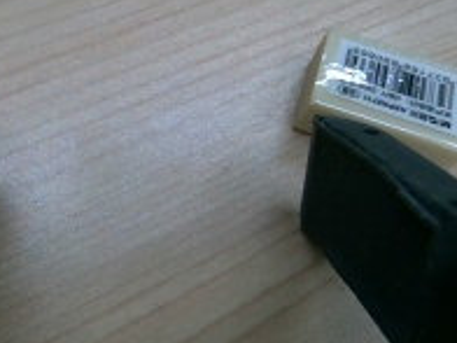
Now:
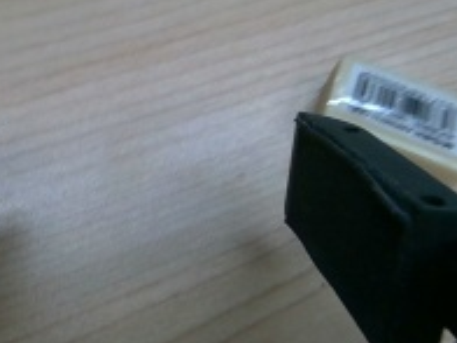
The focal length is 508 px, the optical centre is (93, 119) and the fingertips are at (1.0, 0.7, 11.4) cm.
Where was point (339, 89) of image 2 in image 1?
[326, 68]
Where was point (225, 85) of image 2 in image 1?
[203, 69]
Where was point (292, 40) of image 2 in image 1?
[274, 15]
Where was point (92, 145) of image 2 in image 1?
[62, 147]
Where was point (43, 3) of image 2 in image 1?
out of view
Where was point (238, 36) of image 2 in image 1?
[216, 14]
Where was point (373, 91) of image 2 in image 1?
[363, 68]
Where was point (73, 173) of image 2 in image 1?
[43, 180]
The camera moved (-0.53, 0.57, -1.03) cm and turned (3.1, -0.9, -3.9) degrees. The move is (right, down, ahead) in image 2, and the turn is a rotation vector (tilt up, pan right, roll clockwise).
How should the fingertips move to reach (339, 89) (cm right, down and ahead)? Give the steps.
Same point in image 1: (326, 68)
Lens distortion: small
Corrected for the turn = (326, 68) rotated by (-3.1, 0.9, 3.9) degrees = (337, 112)
Shift in y = 112 - 89 = 23 px
Pixels from centre = 112 - 119 = -7 px
Depth = (focal length × move down - pixels from centre × move ahead) / shift = (508 × 0.57 - (-7) × (-1.03)) / 23 = (289.56 - 7.21) / 23 = 282.35 / 23 = 12.3 cm
Right of the camera = (x - centre x) × depth / focal length = (339 - 93) × 12.3 / 508 = 6.0 cm
Down from the camera = (y - centre y) × depth / focal length = (89 - 119) × 12.3 / 508 = -0.7 cm
From the fingertips = (right, down, depth) - fingertips = (6.0, -0.7, 12.3) - (1.0, 0.7, 11.4) = (5.0, -1.4, 0.9) cm
Between the fingers? no
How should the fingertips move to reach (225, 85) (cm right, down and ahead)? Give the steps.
Same point in image 1: (203, 69)
Lens distortion: small
Corrected for the turn = (203, 69) rotated by (-3.1, 0.9, 3.9) degrees = (213, 104)
Shift in y = 104 - 85 = 19 px
Pixels from centre = 104 - 119 = -15 px
Depth = (focal length × move down - pixels from centre × move ahead) / shift = (508 × 0.57 - (-15) × (-1.03)) / 19 = (289.56 - 15.45) / 19 = 274.11 / 19 = 14.4 cm
Right of the camera = (x - centre x) × depth / focal length = (225 - 93) × 14.4 / 508 = 3.7 cm
Down from the camera = (y - centre y) × depth / focal length = (85 - 119) × 14.4 / 508 = -1.0 cm
From the fingertips = (right, down, depth) - fingertips = (3.7, -1.0, 14.4) - (1.0, 0.7, 11.4) = (2.7, -1.7, 3.0) cm
Between the fingers? no
